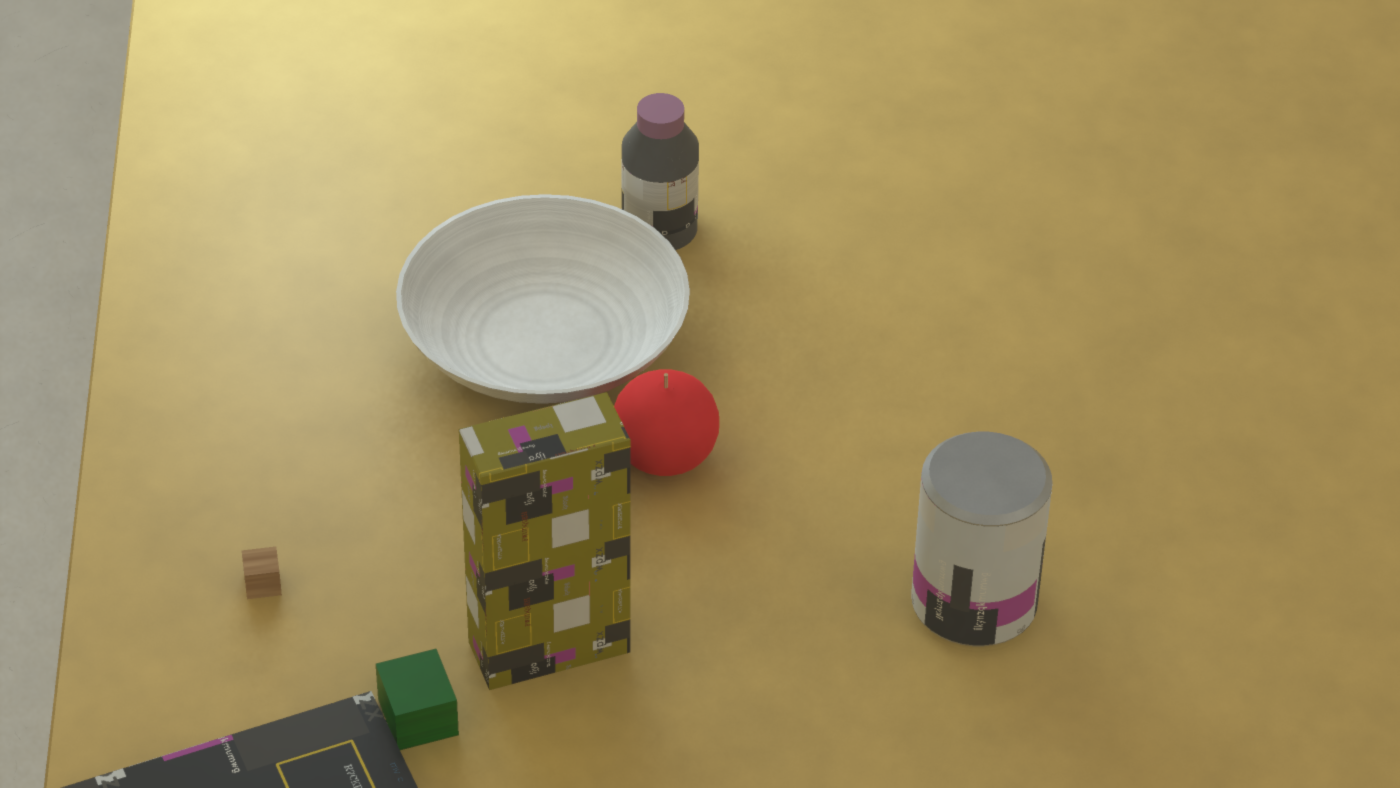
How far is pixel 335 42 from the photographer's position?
96.59 inches

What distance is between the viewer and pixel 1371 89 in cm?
243.4

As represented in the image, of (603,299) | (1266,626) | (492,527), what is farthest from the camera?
(603,299)

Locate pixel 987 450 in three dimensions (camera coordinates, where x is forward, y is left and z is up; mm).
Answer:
(2026, -163, -32)

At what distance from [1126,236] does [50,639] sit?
1073 mm

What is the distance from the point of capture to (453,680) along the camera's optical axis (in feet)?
6.70

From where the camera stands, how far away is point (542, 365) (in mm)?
2223

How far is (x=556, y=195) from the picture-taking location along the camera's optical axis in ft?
7.47

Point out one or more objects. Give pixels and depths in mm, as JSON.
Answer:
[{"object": "block", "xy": [261, 572], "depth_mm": 2072}, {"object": "can", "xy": [980, 538], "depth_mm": 1998}]

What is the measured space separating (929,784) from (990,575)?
0.406 ft

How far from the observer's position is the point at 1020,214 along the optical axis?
233.7 cm

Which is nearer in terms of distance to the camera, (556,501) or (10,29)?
(556,501)

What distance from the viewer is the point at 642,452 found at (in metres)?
2.13

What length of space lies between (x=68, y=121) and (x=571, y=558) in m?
1.57

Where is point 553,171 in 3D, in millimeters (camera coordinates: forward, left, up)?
(2360, 97, 147)

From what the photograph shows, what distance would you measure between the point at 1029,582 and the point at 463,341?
0.41 metres

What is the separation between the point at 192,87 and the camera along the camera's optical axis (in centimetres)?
241.7
